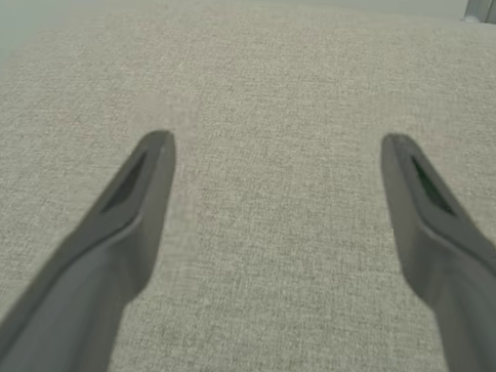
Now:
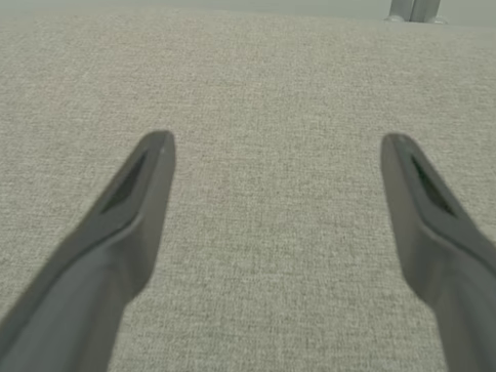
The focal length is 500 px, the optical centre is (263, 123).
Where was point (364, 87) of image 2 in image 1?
[458, 89]
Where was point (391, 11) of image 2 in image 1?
[467, 12]
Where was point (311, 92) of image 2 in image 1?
[404, 92]
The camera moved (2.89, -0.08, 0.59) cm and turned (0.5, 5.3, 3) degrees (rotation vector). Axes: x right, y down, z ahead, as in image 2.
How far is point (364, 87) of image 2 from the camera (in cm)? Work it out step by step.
In image 1: (458, 89)
Lens distortion: small
Without the rotation = (458, 89) rotated by (-0.5, -5.3, -3) degrees = (405, 86)
Parallax in x = 405 − 364 = 41 px
Pixels from centre = 405 − 263 = 142 px
Depth = (focal length × move right − pixels from centre × move ahead) ÷ parallax = (500 × 2.89 − 142 × 0.59) ÷ 41 = (1445 − 83.78) ÷ 41 = 1361.22 ÷ 41 = 33.2 cm
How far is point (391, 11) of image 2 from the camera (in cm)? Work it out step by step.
In image 1: (467, 12)
Lens distortion: small
Without the rotation = (467, 12) rotated by (-0.5, -5.3, -3) degrees = (409, 11)
Parallax in x = 409 − 391 = 18 px
Pixels from centre = 409 − 263 = 146 px
Depth = (focal length × move right − pixels from centre × move ahead) ÷ parallax = (500 × 2.89 − 146 × 0.59) ÷ 18 = (1445 − 86.14) ÷ 18 = 1358.86 ÷ 18 = 75.5 cm
